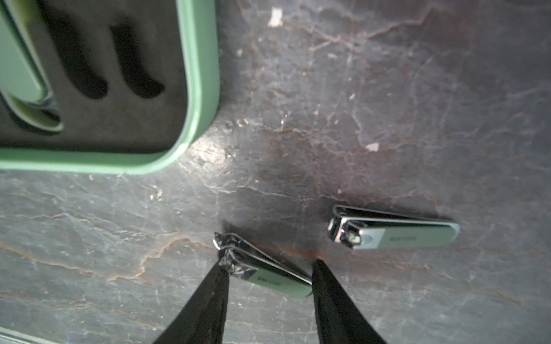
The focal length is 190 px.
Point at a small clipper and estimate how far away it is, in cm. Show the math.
Location: (362, 228)
Opposite edges: (390, 247), (396, 214)
Size in the image = √((396 - 390)² + (247 - 214)²) = 34 px
Real size ≈ 1.3 cm
Depth = focal length · real size / size in the image = 190 · 1.3 / 34 = 7.3 cm
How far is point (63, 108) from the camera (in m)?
0.063
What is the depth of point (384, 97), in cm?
6.8
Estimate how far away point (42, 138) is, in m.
0.068
